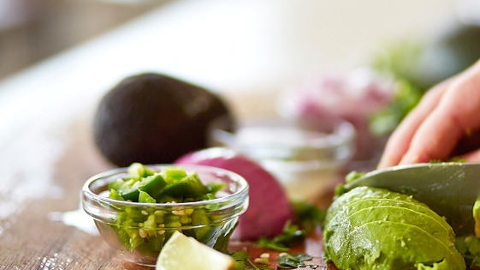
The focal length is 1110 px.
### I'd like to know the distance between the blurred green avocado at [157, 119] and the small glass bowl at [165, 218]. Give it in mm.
202 millimeters

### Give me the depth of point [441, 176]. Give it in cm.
54.2 centimeters

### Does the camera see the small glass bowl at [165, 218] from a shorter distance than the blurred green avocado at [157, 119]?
yes

